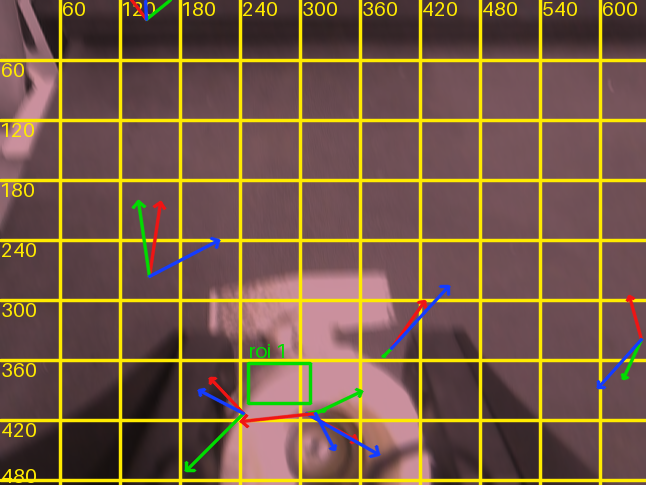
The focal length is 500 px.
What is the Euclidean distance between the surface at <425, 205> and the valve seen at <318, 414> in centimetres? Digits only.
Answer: 50.8
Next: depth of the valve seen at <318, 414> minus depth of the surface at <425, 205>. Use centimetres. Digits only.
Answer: -48.5
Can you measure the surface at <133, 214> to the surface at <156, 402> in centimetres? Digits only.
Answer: 51.4
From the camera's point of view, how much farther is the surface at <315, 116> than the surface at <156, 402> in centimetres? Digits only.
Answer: 60.1
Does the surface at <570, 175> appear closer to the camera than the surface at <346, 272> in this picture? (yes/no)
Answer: no
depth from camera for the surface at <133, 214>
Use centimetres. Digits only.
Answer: 57.6
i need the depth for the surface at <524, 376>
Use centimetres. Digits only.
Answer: 46.7
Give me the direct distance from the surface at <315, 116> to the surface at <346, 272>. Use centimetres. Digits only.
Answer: 26.1
